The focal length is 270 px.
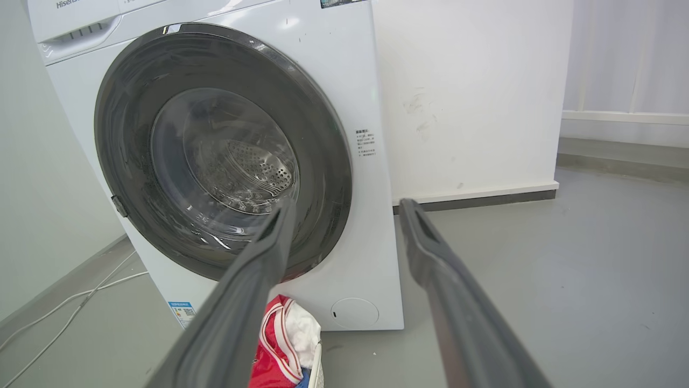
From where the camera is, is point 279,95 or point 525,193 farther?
point 525,193

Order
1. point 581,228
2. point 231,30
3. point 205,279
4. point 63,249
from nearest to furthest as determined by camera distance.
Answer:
1. point 231,30
2. point 205,279
3. point 581,228
4. point 63,249

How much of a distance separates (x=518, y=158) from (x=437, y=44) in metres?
0.53

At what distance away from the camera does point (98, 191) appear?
3.937 feet

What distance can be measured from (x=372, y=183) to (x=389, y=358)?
42.8 cm

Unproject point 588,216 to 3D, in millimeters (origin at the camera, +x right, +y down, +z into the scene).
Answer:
(886, 94, 927)

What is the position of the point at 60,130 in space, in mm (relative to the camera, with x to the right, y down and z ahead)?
(-1173, -248, 1063)

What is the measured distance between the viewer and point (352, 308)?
622 millimetres

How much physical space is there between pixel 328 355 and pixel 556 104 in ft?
3.60

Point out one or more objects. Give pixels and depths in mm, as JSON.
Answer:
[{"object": "white washing machine", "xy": [355, 70], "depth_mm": 404}]

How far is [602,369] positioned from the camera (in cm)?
49.9

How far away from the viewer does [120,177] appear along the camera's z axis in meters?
0.51

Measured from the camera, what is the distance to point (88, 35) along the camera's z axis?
0.42m

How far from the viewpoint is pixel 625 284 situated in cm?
65.5

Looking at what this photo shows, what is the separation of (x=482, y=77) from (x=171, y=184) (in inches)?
39.23

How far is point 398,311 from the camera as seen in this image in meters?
0.61

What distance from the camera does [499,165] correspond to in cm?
103.8
